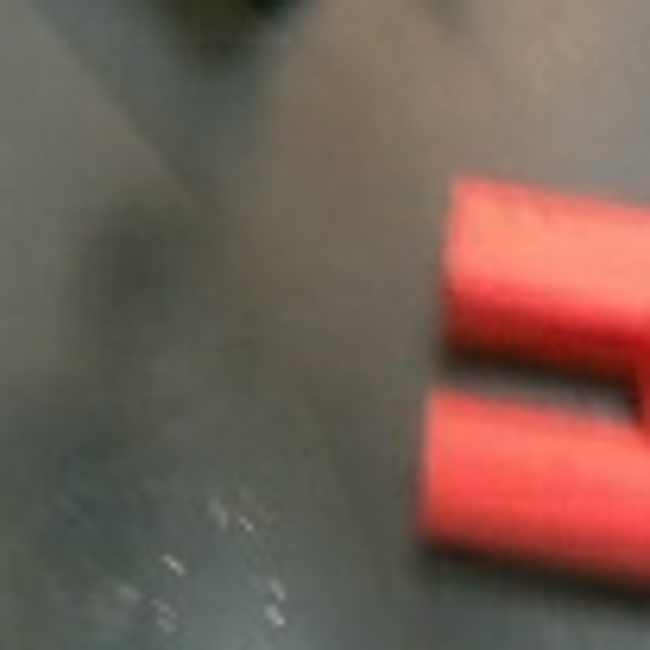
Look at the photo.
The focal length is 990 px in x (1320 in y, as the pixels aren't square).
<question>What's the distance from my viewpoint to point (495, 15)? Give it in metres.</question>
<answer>About 0.282 m.</answer>
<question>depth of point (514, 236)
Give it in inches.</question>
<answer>About 9.1 in.</answer>
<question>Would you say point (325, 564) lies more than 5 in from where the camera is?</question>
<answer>Yes.</answer>
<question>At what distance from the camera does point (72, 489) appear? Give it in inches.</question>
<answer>About 9.7 in.</answer>
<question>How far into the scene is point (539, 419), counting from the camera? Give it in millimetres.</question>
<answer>About 221 mm.</answer>
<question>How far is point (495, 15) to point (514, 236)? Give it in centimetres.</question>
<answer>About 7.4 cm.</answer>
